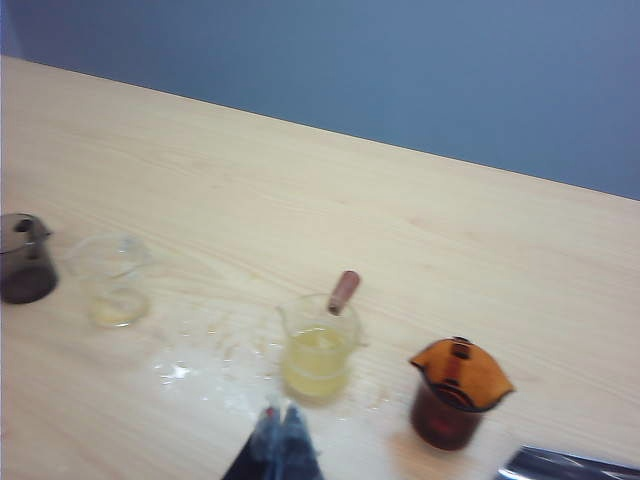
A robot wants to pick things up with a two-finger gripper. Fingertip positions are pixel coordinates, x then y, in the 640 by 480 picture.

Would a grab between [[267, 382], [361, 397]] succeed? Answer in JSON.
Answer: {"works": false, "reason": "slips"}

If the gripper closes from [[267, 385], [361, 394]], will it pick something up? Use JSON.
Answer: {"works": false, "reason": "slips"}

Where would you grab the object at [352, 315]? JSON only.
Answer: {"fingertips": [[305, 313], [364, 334]]}

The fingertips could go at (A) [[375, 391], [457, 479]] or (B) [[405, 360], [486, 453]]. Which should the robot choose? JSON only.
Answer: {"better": "B", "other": "slips"}

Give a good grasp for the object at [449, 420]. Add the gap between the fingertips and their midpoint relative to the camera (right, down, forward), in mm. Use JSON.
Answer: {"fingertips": [[397, 363], [513, 427]], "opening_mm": 90, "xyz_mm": [94, 115, 337]}

